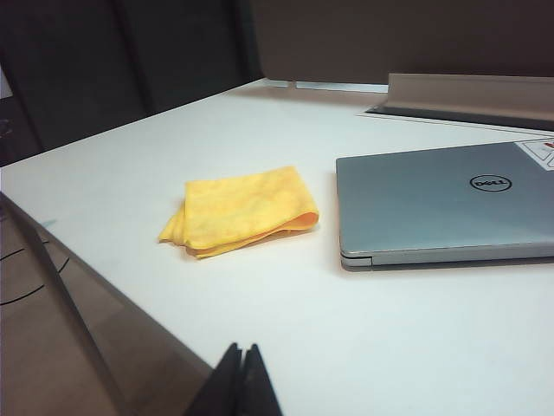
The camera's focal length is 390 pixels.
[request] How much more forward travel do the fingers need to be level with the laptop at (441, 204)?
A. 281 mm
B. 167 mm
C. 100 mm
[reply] A. 281 mm
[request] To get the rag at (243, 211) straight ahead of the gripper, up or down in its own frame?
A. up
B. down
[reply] B. down
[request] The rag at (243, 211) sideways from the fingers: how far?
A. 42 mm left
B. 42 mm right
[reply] A. 42 mm left
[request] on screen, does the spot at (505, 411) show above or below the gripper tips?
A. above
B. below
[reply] B. below
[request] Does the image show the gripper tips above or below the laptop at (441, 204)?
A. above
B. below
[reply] B. below
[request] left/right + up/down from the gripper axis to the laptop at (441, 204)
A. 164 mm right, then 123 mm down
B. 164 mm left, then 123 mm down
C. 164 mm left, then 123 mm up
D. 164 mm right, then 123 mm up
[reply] A. 164 mm right, then 123 mm down
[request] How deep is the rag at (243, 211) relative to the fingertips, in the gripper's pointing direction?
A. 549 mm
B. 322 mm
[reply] B. 322 mm
